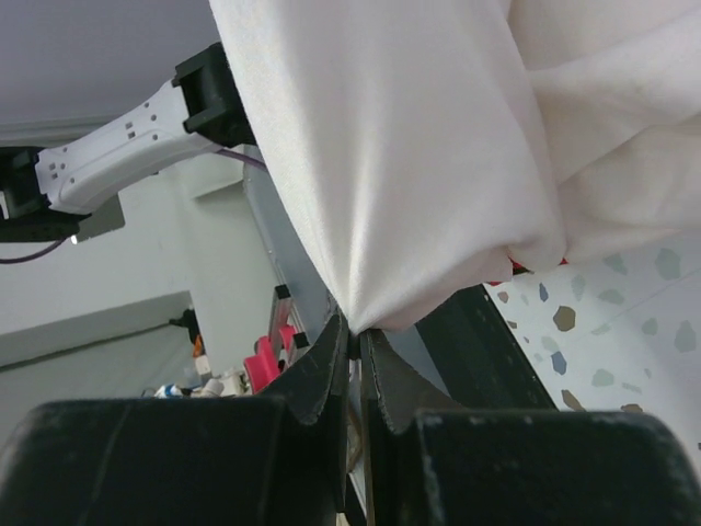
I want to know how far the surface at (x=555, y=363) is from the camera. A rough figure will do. Its depth is about 28 cm.
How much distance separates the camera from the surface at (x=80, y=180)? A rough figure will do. Close to 43 cm.
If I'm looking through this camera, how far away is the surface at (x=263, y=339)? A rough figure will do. 108 cm or so.
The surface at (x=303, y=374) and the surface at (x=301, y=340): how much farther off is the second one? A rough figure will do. The surface at (x=301, y=340) is 73 cm farther back.
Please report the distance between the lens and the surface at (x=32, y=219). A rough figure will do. Close to 45 cm.
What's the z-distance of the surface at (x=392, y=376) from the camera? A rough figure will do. 9 cm.
